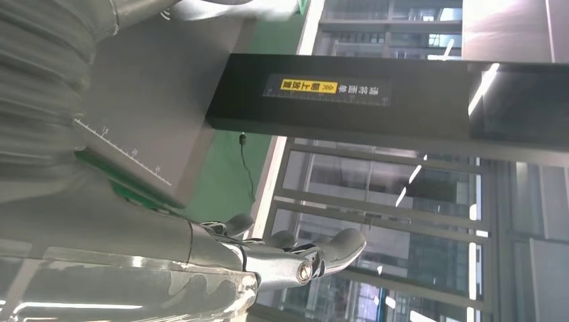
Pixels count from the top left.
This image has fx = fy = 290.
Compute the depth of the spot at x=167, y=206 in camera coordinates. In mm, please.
Around 457mm.
